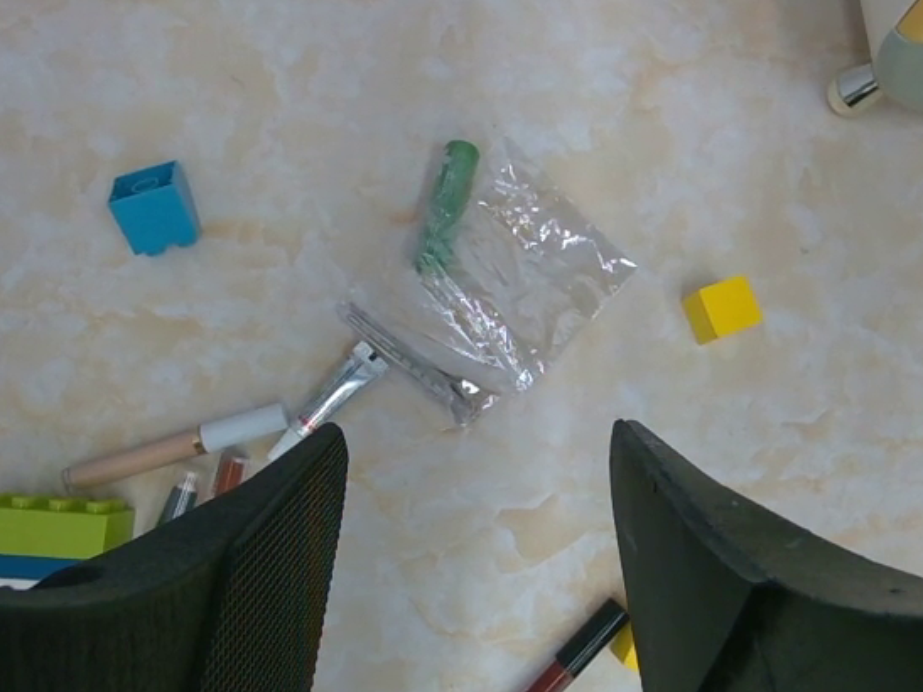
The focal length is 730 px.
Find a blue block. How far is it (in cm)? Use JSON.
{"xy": [156, 211], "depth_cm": 34.1}
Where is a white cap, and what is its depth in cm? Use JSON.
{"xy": [243, 426], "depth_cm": 34.0}
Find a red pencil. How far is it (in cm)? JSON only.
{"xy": [559, 675], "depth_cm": 33.2}
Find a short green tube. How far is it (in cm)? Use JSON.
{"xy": [442, 208], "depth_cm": 36.2}
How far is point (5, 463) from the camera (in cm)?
34.3
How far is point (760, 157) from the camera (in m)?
0.39
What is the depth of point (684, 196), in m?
0.38
